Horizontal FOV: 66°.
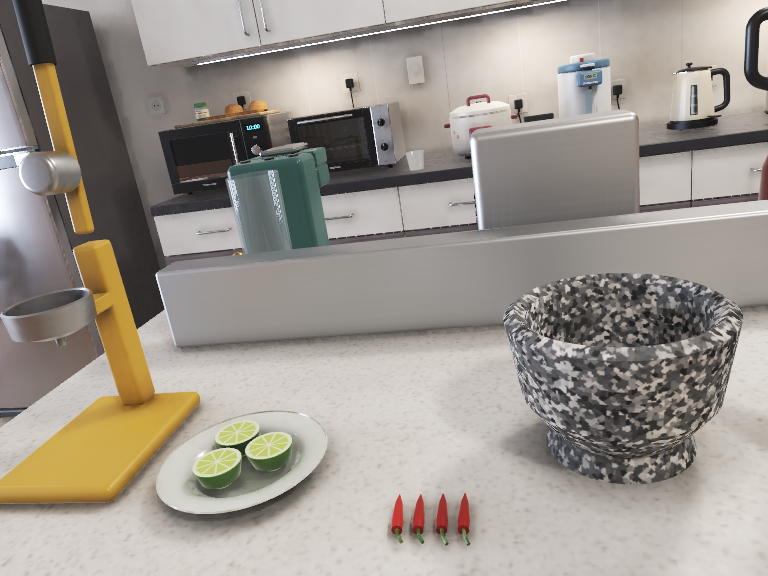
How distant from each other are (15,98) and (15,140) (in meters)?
0.16

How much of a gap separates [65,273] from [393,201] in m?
1.43

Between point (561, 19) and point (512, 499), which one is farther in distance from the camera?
point (561, 19)

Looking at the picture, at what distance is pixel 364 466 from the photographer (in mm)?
509

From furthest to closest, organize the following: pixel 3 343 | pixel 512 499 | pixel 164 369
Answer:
pixel 3 343 > pixel 164 369 > pixel 512 499

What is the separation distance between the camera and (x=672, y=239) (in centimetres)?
68.3

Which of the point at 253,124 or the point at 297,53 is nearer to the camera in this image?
the point at 253,124

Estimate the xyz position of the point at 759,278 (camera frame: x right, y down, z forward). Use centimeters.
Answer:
(43.4, -1.1, 68.1)

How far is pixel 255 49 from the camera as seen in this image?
253.3 cm

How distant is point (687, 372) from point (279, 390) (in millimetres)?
431

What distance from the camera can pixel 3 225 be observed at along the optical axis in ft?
8.07

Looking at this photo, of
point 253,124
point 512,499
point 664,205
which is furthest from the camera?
point 253,124

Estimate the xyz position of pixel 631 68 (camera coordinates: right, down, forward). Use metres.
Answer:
(1.065, -0.945, 2.539)

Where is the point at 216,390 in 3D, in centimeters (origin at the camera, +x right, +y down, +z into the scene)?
(-19.7, 12.1, 69.5)

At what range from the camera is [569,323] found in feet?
1.72

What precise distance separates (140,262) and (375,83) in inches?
57.85

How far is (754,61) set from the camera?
86.2 cm

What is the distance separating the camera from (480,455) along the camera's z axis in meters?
0.50

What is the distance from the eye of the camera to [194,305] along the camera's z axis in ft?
2.67

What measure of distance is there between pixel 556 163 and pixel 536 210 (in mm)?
69

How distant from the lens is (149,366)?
2.611ft

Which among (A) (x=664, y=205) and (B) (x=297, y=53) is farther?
(B) (x=297, y=53)

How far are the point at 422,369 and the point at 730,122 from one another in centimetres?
221.3
